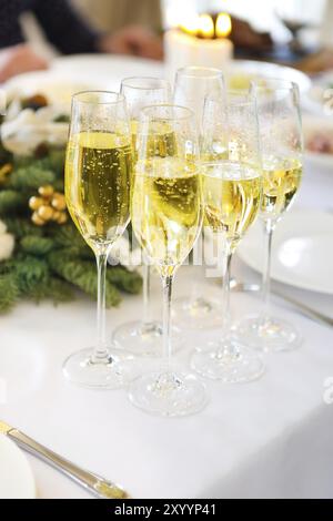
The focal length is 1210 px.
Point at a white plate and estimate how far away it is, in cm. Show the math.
Pixel: (107, 68)
Edge pixels: (52, 65), (163, 70)
Apparent size = √((163 - 52)² + (70 - 65)²) = 111 px
Physical size ≈ 18.1 cm
Distance from the camera = focal length · physical size / apparent size = 1210 · 18.1 / 111 = 197.3 cm
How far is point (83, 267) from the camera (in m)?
1.083
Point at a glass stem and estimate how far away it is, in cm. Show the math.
Pixel: (101, 308)
Edge pixels: (100, 361), (101, 249)
Apparent size = √((101 - 100)² + (361 - 249)²) = 112 px
Physical size ≈ 9.2 cm
Distance from the camera = focal length · physical size / apparent size = 1210 · 9.2 / 112 = 99.4 cm
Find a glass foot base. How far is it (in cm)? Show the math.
Pixel: (168, 394)
Edge pixels: (129, 391), (207, 398)
Apparent size = √((207 - 129)² + (398 - 391)²) = 78 px
Physical size ≈ 6.1 cm
Distance from the camera = focal length · physical size / apparent size = 1210 · 6.1 / 78 = 94.6 cm
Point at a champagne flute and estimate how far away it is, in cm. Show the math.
Pixel: (167, 237)
Edge pixels: (167, 104), (169, 415)
Apparent size = √((169 - 167)² + (415 - 104)²) = 311 px
Physical size ≈ 23.0 cm
Distance from the camera = focal length · physical size / apparent size = 1210 · 23.0 / 311 = 89.5 cm
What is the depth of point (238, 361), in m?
0.987
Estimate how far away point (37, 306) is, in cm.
107.0
